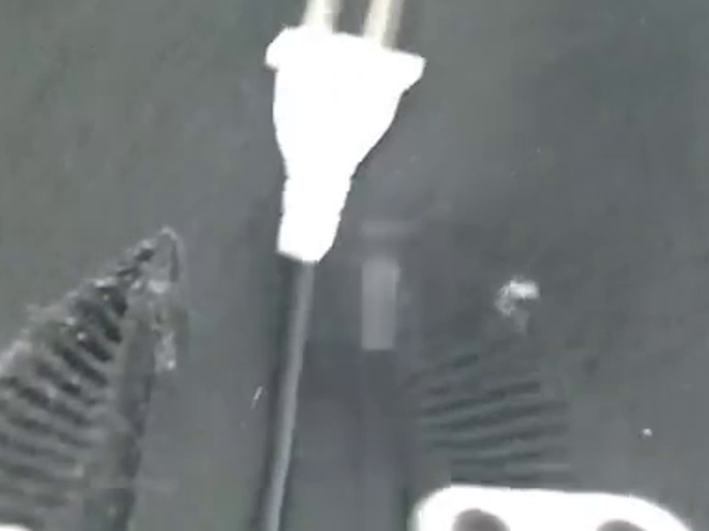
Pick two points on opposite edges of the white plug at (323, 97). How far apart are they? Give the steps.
Real span ≈ 2.5 cm
Endpoints: (274, 71), (386, 130)
Span in the image = sqrt((386 - 274)^2 + (130 - 71)^2) = 127 px
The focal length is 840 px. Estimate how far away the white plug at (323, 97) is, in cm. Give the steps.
Distance = focal length * real span / span in the image = 840 * 2.5 / 127 = 16.5 cm
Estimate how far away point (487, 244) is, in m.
0.171
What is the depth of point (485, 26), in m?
0.162
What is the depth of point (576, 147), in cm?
17.1
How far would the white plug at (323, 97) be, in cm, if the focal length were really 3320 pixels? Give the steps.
Distance = focal length * real span / span in the image = 3320 * 2.5 / 127 = 65.4 cm
